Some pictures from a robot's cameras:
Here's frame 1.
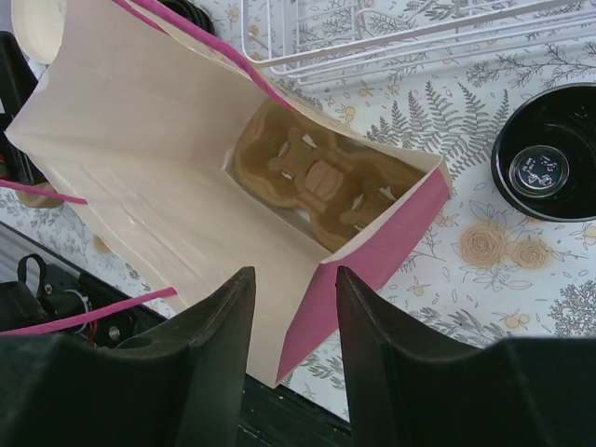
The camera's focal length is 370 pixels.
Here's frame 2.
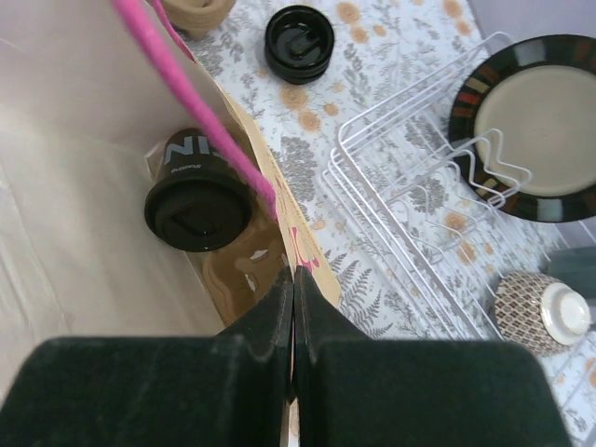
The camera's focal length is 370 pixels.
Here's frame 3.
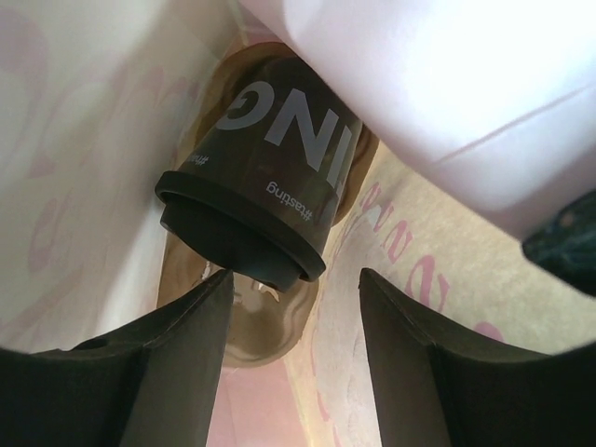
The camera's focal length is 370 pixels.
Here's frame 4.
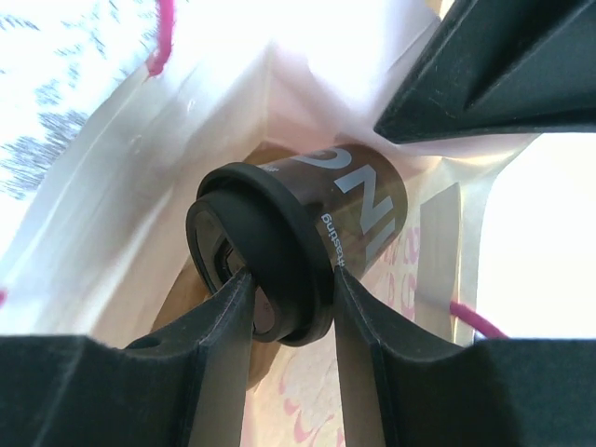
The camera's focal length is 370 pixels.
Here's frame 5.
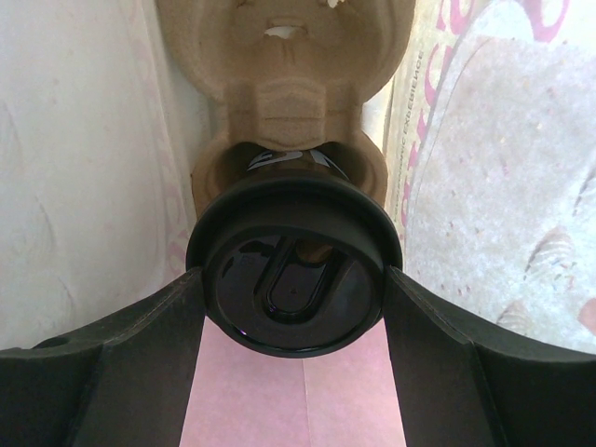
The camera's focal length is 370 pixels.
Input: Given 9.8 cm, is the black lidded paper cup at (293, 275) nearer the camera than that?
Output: no
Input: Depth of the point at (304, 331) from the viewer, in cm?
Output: 14.1 cm
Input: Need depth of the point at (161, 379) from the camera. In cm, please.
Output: 8.6 cm
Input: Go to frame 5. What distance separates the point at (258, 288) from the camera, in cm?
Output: 13.0 cm
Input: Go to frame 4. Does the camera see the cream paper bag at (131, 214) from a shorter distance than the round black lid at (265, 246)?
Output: no
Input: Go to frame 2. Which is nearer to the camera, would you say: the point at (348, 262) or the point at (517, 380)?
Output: the point at (517, 380)
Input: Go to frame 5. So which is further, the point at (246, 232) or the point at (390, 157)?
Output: the point at (390, 157)
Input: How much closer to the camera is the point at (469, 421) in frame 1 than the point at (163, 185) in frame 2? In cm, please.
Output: 23.2 cm
